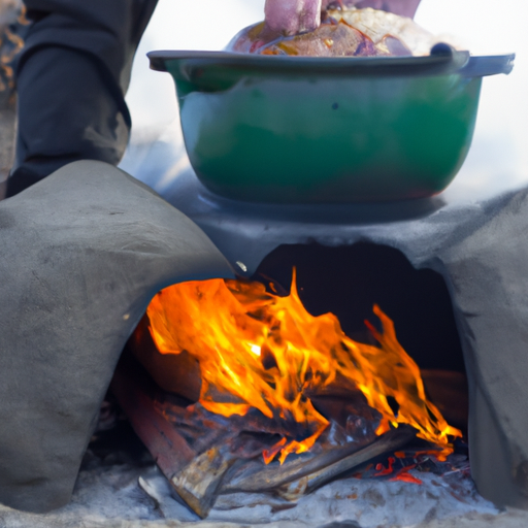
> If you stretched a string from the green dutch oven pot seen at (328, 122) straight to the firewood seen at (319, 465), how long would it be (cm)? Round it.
34
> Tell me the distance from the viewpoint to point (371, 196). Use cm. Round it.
98
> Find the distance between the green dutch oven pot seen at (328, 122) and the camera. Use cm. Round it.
94
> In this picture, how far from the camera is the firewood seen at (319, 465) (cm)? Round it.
96
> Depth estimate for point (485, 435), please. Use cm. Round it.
90
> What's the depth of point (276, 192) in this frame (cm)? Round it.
99
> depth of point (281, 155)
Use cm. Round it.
96
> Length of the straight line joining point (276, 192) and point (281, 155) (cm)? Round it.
4
